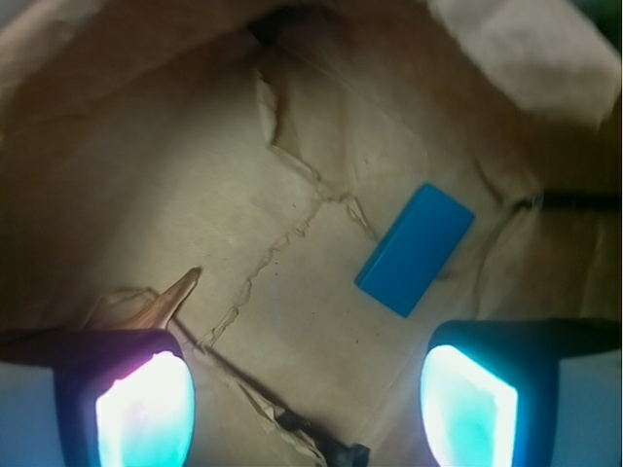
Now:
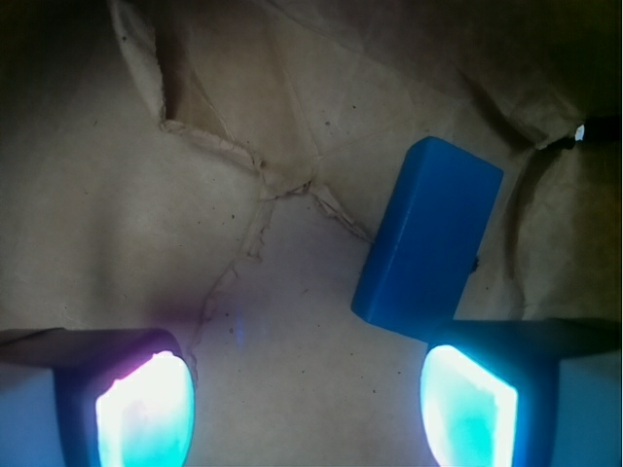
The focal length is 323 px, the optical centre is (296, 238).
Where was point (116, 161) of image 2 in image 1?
[237, 159]
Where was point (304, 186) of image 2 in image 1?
[340, 196]
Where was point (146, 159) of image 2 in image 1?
[253, 161]
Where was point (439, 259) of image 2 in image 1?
[415, 260]
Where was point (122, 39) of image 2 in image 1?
[260, 100]
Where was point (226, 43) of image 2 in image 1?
[314, 104]
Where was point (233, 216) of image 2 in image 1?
[294, 205]
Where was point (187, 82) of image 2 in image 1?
[287, 124]
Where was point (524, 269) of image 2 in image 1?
[484, 289]
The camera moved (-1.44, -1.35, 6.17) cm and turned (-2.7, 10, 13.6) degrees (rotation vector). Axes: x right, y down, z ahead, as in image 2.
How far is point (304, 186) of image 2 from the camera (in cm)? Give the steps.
In image 1: (340, 196)
Lens distortion: small
Corrected for the turn = (340, 196) rotated by (2.7, -10, -13.6) degrees = (271, 178)
Disparity in x = 271 - 304 = -33 px
Pixels from centre = 271 - 296 = -25 px
Depth = (focal length × move right - pixels from centre × move ahead) / disparity = (323 × (-1.44) - (-25) × 6.17) / (-33) = (-465.12 - (-154.25)) / (-33) = -310.87 / (-33) = 9.4 cm
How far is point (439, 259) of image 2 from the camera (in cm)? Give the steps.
In image 1: (415, 260)
Lens distortion: small
Corrected for the turn = (415, 260) rotated by (2.7, -10, -13.6) degrees = (355, 223)
Disparity in x = 355 - 439 = -84 px
Pixels from centre = 355 - 296 = 59 px
Depth = (focal length × move right - pixels from centre × move ahead) / disparity = (323 × (-1.44) - 59 × 6.17) / (-84) = (-465.12 - 364.03) / (-84) = -829.15 / (-84) = 9.9 cm
